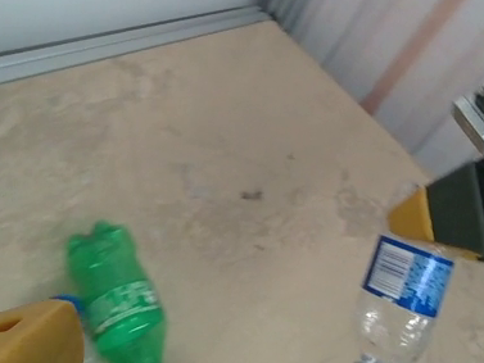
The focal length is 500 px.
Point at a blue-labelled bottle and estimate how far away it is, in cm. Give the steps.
Position in the image: (408, 272)
Edges: (357, 308), (429, 333)
Apparent size = √((429 - 357)² + (333 - 308)²) = 76 px
Actual size ≈ 5.3 cm
Depth = focal length × actual size / apparent size = 500 × 5.3 / 76 = 34.9 cm
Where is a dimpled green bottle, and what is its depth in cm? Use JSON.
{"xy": [120, 298], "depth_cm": 41.1}
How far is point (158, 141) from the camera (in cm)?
61.8
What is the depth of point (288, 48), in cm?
89.3
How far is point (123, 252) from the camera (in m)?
0.447
